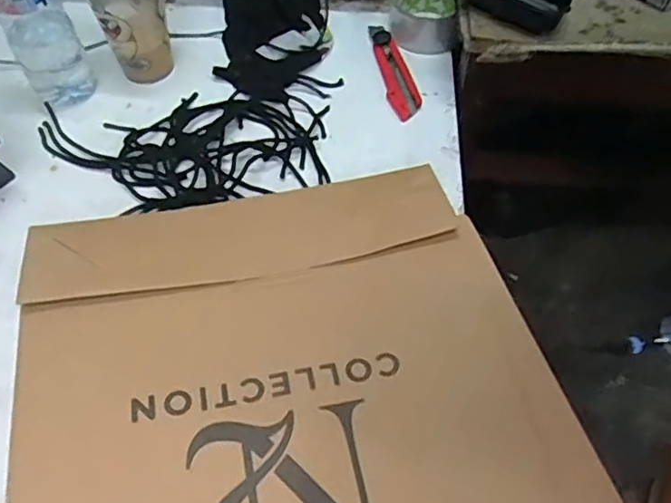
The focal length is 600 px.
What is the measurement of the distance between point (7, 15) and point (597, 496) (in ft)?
2.08

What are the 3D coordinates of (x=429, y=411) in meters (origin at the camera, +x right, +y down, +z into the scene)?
(0.065, 0.110, 0.419)

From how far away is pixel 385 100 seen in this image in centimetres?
65.2

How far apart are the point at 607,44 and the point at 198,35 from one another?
0.46 metres

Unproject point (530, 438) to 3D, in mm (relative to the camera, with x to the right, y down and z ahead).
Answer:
(131, 125, 406)

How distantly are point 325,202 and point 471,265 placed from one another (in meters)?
0.13

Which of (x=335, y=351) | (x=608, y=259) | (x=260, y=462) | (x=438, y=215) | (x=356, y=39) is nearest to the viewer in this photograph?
(x=260, y=462)

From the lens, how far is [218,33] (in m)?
0.71

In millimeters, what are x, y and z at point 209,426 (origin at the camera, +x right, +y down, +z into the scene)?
(-84, 115, 399)

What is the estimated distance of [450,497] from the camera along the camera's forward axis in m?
0.39

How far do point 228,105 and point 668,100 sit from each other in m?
0.48

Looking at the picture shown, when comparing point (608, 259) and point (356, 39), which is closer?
point (356, 39)

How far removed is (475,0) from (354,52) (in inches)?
6.34

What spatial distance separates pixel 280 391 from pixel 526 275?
3.394 ft

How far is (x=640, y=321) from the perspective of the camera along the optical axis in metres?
1.34

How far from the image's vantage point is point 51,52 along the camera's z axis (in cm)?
60.1

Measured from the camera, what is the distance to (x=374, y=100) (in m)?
0.65

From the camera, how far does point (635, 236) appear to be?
1.28 metres

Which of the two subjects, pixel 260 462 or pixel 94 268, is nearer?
pixel 260 462

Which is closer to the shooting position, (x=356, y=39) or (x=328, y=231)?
(x=328, y=231)

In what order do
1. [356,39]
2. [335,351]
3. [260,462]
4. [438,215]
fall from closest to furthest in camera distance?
[260,462], [335,351], [438,215], [356,39]

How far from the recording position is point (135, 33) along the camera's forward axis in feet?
2.05

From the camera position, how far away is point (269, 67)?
0.67 meters
